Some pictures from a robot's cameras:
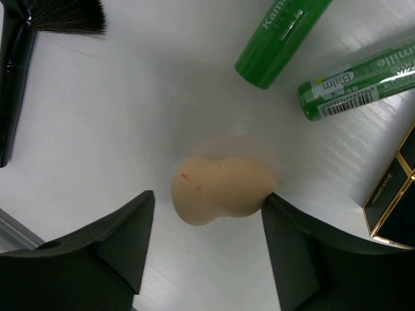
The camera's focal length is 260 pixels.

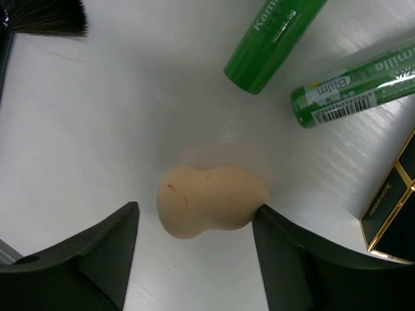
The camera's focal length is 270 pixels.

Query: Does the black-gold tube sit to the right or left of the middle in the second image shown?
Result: right
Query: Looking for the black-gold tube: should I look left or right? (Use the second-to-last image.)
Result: right
